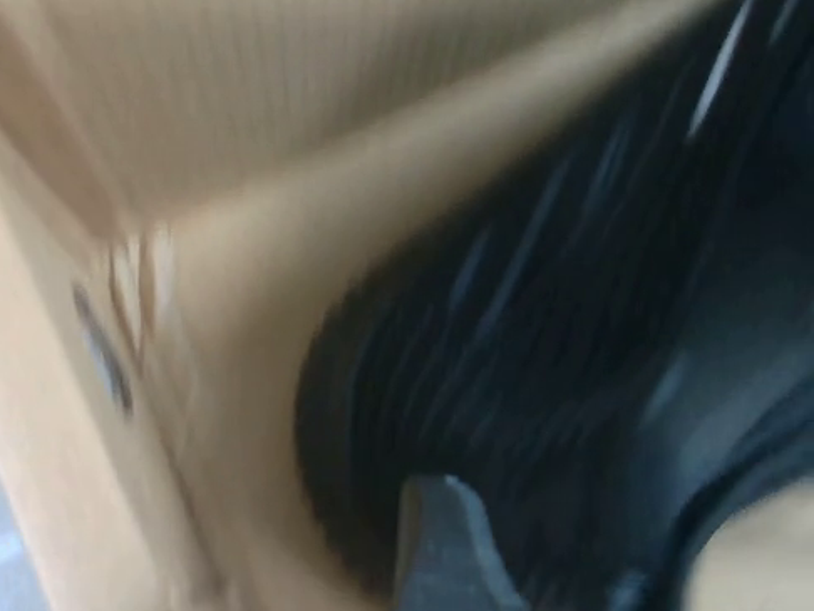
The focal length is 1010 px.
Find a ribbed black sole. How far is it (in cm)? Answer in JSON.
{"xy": [498, 414], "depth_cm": 18.3}
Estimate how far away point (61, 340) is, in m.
0.137
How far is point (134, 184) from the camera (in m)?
0.221
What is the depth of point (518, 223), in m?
0.207
